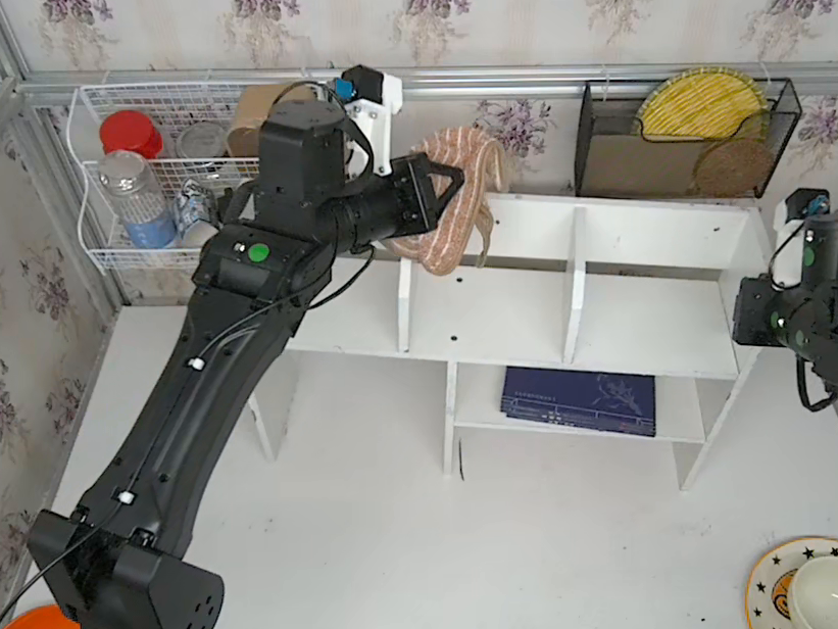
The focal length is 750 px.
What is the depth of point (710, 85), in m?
0.94
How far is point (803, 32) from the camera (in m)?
0.95
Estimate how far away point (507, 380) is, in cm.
93.5
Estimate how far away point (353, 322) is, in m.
0.88
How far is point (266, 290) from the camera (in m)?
0.52
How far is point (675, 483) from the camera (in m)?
1.01
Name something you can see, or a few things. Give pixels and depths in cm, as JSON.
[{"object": "yellow woven mat", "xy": [691, 107], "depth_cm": 96.7}, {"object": "round brown woven coaster", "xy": [729, 167], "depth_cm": 99.1}, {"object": "black mesh basket", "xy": [614, 161], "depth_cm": 97.3}]
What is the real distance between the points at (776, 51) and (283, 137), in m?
0.74
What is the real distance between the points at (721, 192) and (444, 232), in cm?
51.3
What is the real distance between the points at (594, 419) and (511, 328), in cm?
15.7
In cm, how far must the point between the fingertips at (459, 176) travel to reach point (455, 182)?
1.6
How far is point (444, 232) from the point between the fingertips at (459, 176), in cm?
6.3
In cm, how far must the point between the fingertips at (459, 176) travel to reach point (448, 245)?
7.3
